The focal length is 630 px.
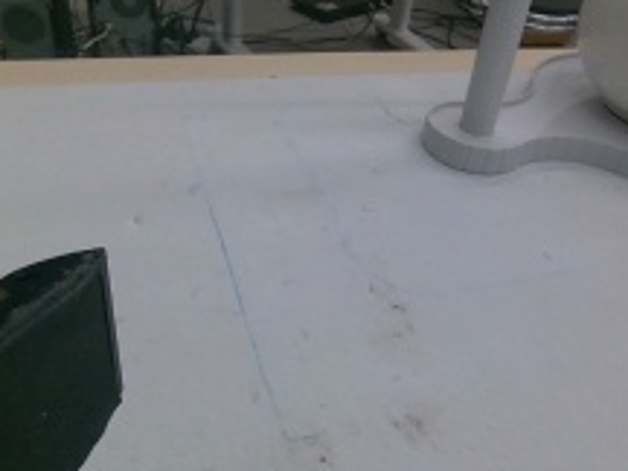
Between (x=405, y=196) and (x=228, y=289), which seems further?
(x=405, y=196)

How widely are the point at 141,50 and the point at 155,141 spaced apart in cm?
139.9

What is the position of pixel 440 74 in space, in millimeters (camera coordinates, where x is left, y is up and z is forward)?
(-89, 114, 441)

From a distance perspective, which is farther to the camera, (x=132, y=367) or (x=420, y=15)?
(x=420, y=15)

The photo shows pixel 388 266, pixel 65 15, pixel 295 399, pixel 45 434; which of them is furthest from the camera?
pixel 65 15

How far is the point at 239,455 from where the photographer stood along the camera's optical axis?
19.9 cm

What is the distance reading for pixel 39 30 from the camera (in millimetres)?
1387

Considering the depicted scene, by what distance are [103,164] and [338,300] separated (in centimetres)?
14.2

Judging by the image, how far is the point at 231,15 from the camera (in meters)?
1.842

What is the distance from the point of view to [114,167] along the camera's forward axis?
31.5 cm

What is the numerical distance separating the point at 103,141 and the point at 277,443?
0.199m

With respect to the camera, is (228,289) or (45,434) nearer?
(45,434)

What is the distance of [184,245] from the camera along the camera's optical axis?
0.274 metres

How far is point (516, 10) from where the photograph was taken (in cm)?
30.2

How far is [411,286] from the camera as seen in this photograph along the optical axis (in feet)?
0.873

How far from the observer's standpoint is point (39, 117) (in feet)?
1.136

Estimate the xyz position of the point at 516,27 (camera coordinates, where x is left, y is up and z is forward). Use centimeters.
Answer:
(-10.1, 10.4, 31.0)

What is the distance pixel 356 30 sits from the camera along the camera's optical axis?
2224mm

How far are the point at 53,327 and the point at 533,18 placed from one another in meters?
1.324

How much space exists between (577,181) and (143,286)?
0.237 meters

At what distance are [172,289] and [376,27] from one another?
6.990ft

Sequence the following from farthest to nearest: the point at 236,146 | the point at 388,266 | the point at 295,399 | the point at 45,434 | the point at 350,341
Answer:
1. the point at 236,146
2. the point at 388,266
3. the point at 350,341
4. the point at 295,399
5. the point at 45,434

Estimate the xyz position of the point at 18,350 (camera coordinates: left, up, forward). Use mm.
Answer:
(31, -12, 67)
